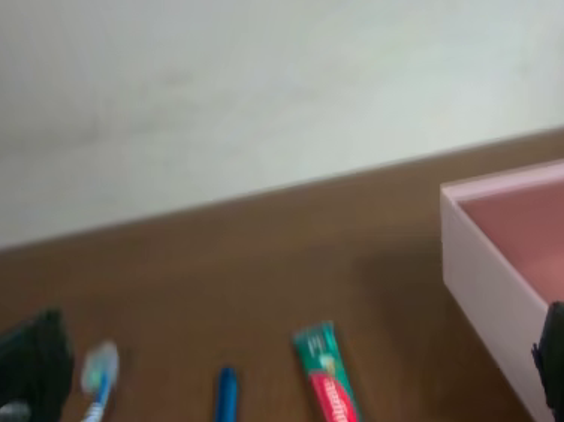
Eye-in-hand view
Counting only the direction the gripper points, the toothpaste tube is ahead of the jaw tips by 19.7 centimeters.
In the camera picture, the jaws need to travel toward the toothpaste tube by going down.
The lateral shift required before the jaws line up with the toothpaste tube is 0.5 centimeters right.
